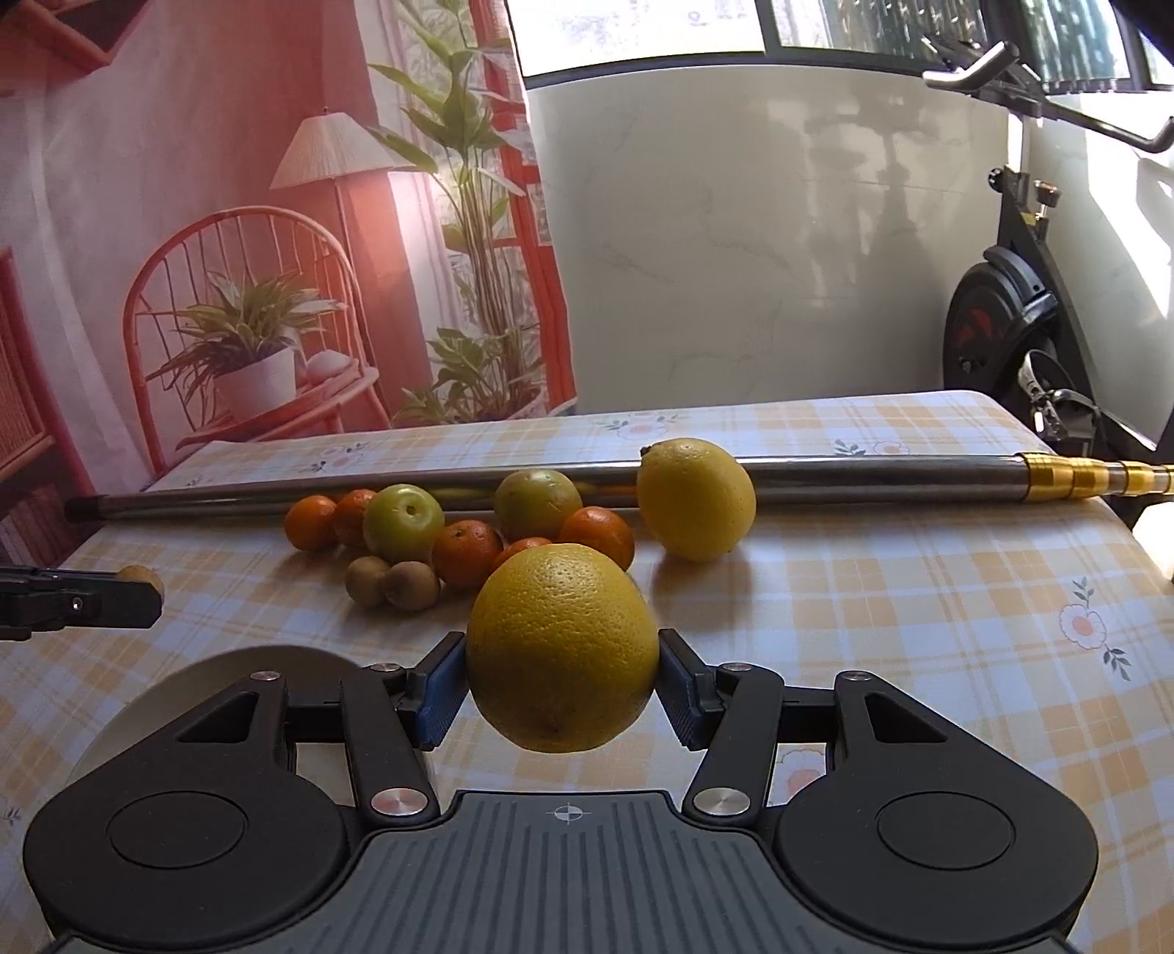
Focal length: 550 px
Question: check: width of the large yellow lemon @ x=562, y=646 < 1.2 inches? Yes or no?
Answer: No

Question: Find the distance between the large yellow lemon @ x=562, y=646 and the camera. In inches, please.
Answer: Approx. 4 inches

